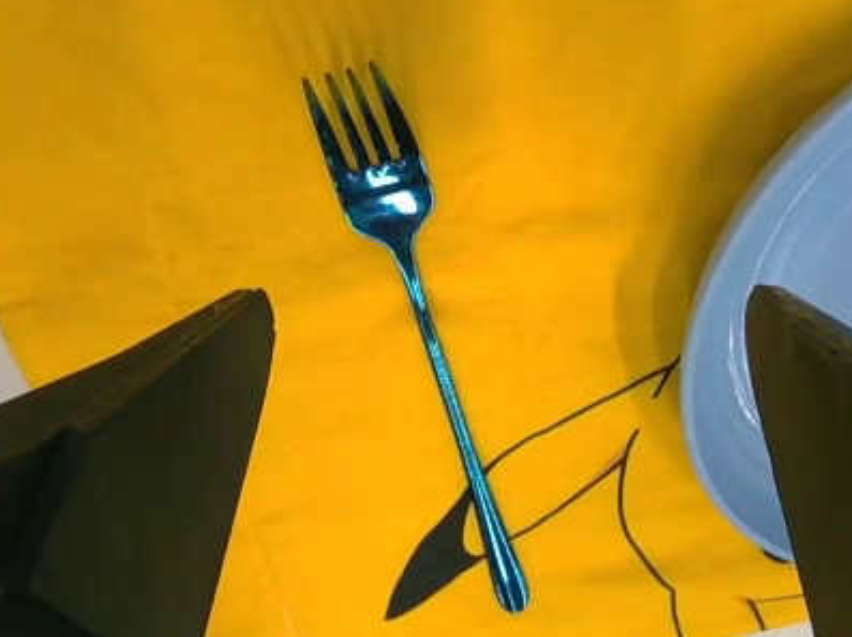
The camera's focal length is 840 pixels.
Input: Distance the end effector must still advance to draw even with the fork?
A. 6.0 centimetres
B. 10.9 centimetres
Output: A. 6.0 centimetres
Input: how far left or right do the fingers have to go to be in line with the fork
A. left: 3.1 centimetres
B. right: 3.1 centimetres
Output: A. left: 3.1 centimetres
